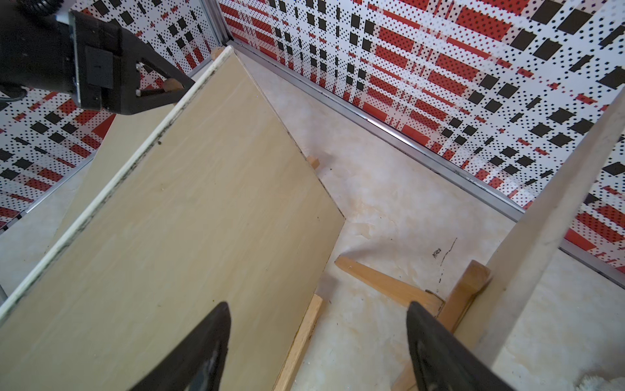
By how much, and which way, is the large pale plywood board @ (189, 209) off to the side of the gripper?
Left: 3.9 inches.

Checking: how far is the large pale plywood board from my camera right now?
6.7 inches.

